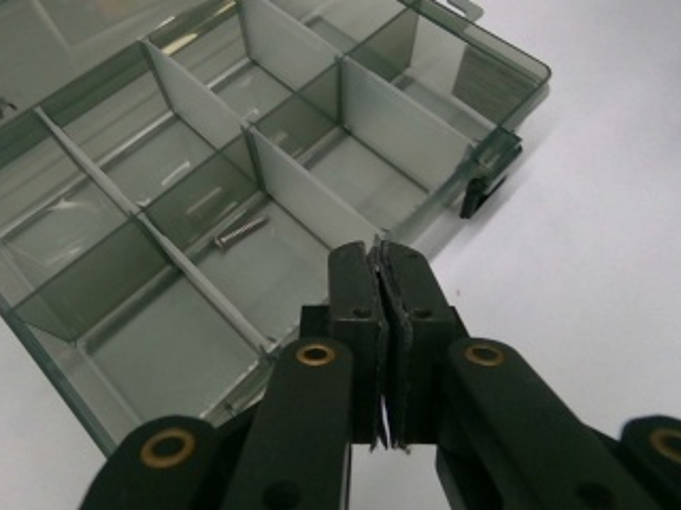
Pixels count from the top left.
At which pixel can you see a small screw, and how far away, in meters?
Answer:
x=239, y=232, 0.184 m
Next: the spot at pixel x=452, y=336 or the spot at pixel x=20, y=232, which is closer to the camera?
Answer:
Should be the spot at pixel x=452, y=336.
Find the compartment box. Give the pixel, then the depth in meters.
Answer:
x=196, y=202, 0.166 m
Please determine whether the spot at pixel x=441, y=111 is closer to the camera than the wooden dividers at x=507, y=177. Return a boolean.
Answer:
I don't see any wooden dividers in this image.
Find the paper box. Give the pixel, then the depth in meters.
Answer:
No paper box in view, so I can't say.
